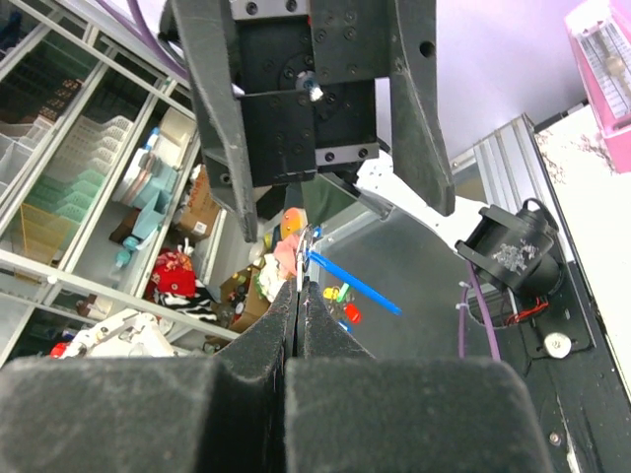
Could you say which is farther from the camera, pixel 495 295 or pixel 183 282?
pixel 183 282

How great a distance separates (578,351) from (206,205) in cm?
214.0

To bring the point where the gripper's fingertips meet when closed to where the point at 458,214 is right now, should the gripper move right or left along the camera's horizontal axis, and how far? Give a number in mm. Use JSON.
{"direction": "right", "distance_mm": 167}

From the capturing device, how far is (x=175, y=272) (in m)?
1.947

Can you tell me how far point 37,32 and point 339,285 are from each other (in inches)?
90.80

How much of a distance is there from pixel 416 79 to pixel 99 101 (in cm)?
271.0

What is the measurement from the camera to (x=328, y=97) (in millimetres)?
210

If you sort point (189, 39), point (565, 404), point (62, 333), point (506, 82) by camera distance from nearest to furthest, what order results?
point (189, 39) → point (565, 404) → point (506, 82) → point (62, 333)

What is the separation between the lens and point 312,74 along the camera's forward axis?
0.663 feet

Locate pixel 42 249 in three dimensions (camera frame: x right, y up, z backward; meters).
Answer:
(-1.217, -0.049, -1.692)

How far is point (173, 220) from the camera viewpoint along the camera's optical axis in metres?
2.172

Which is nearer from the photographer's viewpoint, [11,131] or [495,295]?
[495,295]

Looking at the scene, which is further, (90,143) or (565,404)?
(90,143)

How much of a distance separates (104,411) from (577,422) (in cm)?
50.5

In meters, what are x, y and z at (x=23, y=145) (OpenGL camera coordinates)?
(-1.405, 0.445, -1.821)

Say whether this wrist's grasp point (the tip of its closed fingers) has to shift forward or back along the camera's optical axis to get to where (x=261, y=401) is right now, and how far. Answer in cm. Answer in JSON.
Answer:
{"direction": "back", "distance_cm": 10.2}

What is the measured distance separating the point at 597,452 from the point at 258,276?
1896 mm

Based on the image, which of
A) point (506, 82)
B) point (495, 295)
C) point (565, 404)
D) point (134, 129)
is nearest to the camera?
point (565, 404)

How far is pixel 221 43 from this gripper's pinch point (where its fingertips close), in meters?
0.103

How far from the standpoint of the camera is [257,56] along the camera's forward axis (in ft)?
0.638

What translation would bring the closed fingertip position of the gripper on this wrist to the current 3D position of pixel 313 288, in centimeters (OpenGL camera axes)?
(0.4, 0.2, 1.2)

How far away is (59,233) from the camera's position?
1.755 metres

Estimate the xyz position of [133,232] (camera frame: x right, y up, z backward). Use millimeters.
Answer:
(-1013, 37, -2113)

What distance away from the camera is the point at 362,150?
8.87 inches

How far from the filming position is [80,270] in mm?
2018

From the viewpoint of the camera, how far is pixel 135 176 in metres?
2.059

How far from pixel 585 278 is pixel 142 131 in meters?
2.419
